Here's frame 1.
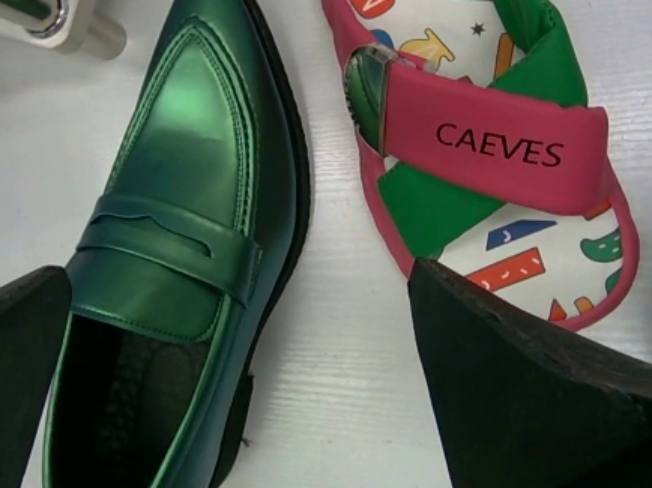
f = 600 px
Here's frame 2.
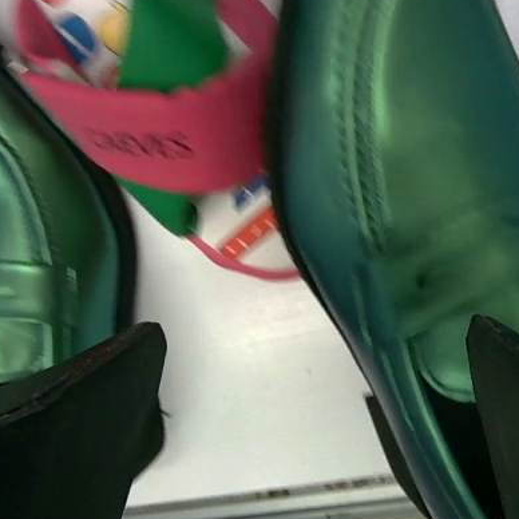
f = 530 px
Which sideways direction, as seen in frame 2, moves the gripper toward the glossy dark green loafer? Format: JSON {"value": "left"}
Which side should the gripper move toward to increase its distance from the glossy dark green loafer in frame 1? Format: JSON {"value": "right"}
